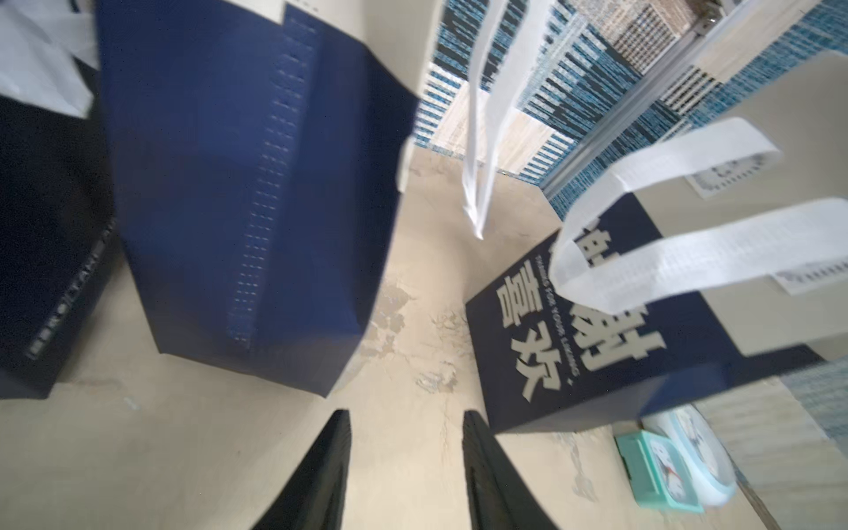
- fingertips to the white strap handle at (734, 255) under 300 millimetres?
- yes
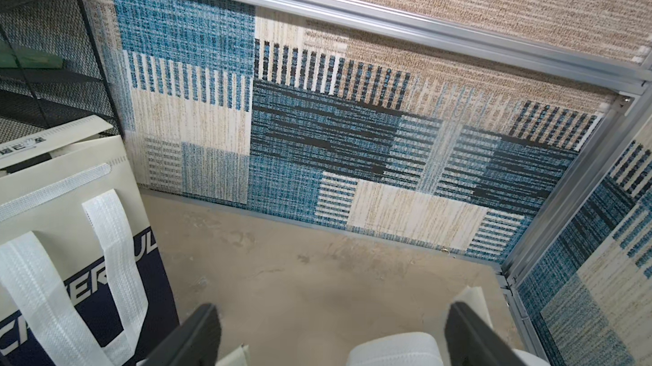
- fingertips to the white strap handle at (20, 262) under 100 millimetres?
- no
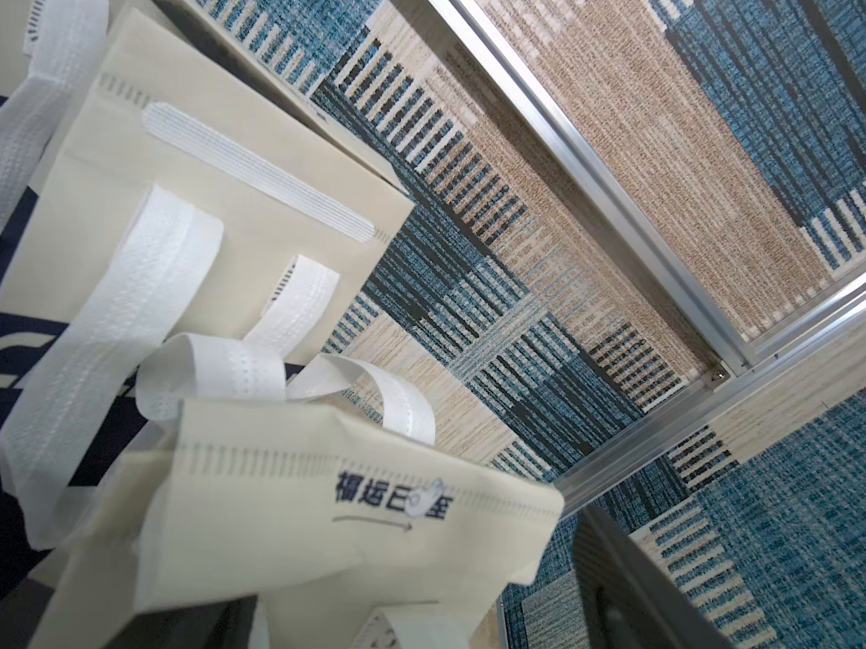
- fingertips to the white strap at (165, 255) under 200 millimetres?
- yes
